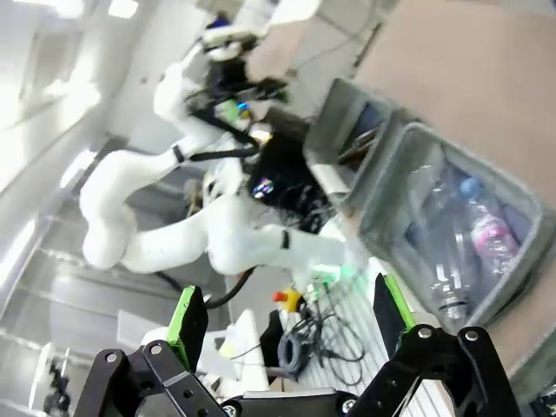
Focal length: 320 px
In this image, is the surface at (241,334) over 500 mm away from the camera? yep
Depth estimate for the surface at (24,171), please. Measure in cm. Estimated at 249.4 cm.
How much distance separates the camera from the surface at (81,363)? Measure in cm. It's roughly 238.7 cm from the lens.
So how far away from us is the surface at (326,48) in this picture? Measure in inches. 63.0 in, roughly.
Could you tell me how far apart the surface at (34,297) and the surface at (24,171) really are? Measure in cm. Around 131.6 cm.
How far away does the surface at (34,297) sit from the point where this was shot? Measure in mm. Roughly 2467 mm from the viewpoint.
